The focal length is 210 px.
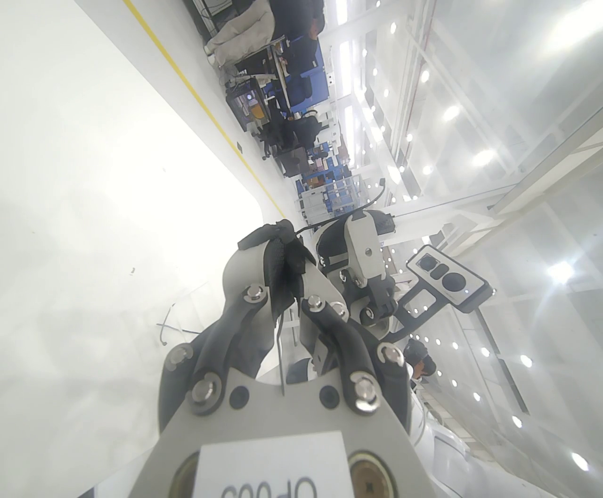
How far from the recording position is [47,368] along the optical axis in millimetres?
188

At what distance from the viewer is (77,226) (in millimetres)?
238

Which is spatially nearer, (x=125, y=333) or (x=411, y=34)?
(x=125, y=333)

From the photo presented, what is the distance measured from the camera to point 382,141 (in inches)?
236.36

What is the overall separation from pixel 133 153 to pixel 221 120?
243.5 cm

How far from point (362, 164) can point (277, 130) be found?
349.8 cm

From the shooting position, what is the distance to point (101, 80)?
0.32 m

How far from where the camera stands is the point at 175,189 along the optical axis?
1.345 ft

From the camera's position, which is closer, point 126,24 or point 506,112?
point 126,24

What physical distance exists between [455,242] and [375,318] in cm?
634.6

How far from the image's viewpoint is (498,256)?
14.447 ft

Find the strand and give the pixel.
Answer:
[280, 339]

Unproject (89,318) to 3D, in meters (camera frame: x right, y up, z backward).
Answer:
(-0.217, -0.076, -0.227)

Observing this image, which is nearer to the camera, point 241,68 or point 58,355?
point 58,355

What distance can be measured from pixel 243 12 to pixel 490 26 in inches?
155.44

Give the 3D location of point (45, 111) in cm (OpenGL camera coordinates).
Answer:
(-27.8, 15.5, -23.8)

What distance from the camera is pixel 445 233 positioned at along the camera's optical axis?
5410 mm

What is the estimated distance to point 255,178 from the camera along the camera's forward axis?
2.93 m
